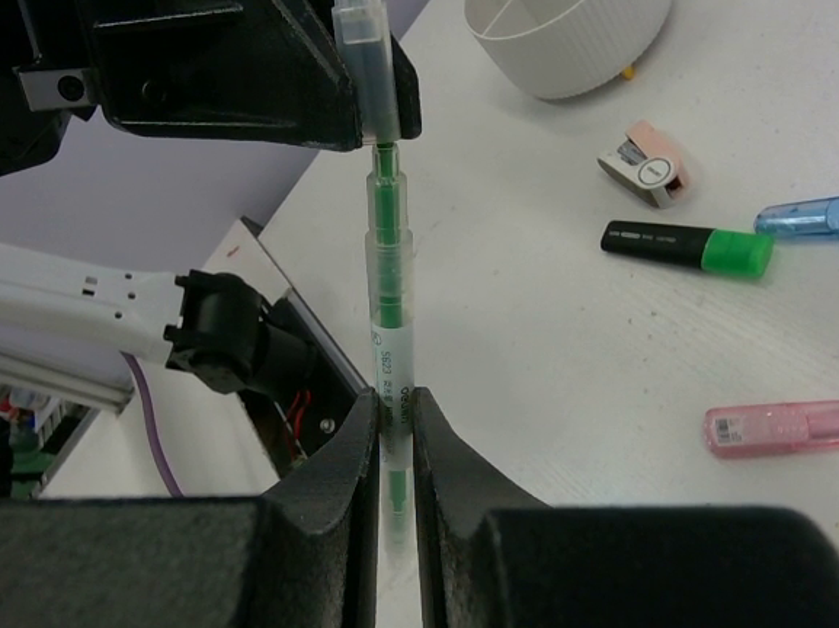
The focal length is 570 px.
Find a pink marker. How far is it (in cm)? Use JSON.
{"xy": [775, 428], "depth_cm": 29.6}
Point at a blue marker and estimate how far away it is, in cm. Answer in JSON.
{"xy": [831, 217], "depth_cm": 31.6}
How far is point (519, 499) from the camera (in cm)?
8.0
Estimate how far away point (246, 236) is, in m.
0.737
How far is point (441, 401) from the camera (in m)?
0.456
